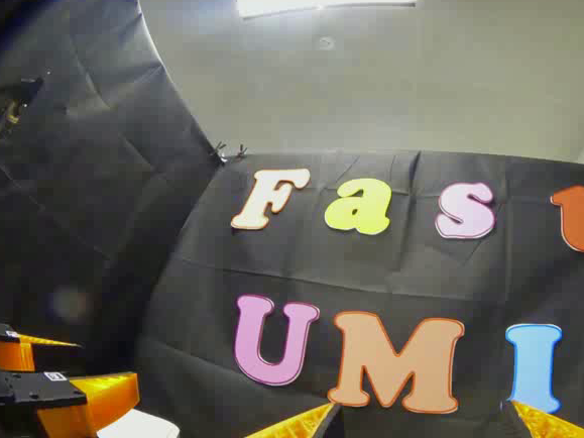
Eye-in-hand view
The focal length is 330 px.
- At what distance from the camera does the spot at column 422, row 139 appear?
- Approximately 2779 mm.
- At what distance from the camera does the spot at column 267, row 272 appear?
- Approximately 1115 mm.
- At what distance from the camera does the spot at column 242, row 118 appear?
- Approximately 2966 mm.
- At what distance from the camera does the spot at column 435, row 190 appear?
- Approximately 1210 mm.
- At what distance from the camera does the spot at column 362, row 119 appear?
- Approximately 2754 mm.
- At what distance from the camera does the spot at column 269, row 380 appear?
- Approximately 828 mm.
